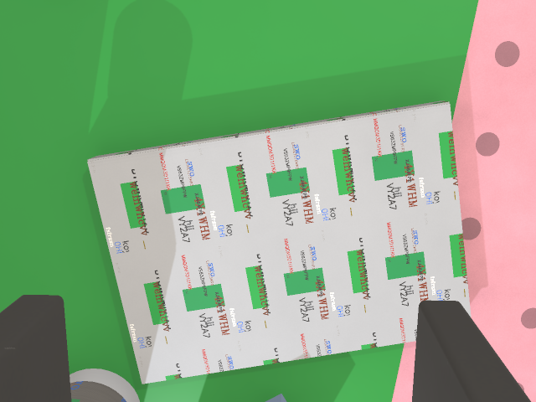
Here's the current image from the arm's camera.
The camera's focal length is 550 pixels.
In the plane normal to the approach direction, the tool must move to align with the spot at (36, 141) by 13.9 cm to the left and 1.6 cm up.
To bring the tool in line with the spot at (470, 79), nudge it right.
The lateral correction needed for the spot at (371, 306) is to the right.
